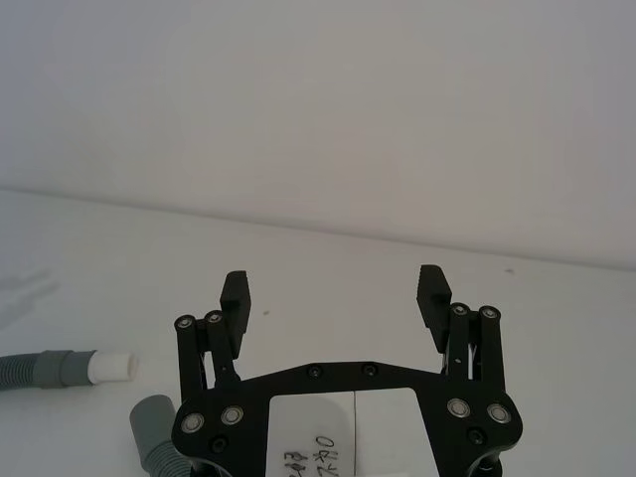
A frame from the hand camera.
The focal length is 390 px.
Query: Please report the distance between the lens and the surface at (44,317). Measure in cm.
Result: approximately 34 cm
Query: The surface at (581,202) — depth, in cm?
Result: approximately 39 cm
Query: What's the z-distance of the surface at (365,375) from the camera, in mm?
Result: approximately 118 mm
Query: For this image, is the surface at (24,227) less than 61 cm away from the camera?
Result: yes
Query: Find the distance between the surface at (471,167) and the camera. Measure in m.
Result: approximately 0.39 m
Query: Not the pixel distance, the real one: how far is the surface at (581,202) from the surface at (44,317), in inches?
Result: approximately 20 in
